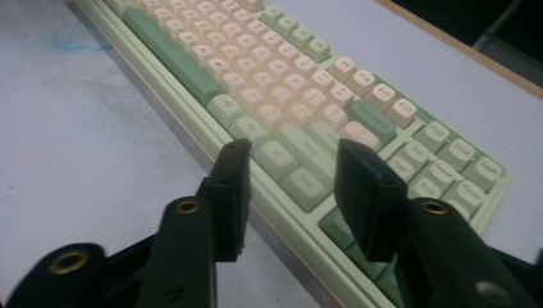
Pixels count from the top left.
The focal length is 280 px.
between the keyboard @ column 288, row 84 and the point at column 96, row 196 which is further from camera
the keyboard @ column 288, row 84
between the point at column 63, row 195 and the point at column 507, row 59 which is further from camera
the point at column 507, row 59
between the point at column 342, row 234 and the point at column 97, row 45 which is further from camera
the point at column 97, row 45
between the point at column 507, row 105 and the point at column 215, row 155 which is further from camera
the point at column 507, row 105
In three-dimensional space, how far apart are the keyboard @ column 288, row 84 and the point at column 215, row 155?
3.0 in
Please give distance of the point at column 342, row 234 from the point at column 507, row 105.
11.9 in
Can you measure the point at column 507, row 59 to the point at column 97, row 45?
65.9 in
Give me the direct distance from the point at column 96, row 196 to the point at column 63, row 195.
0.6 in
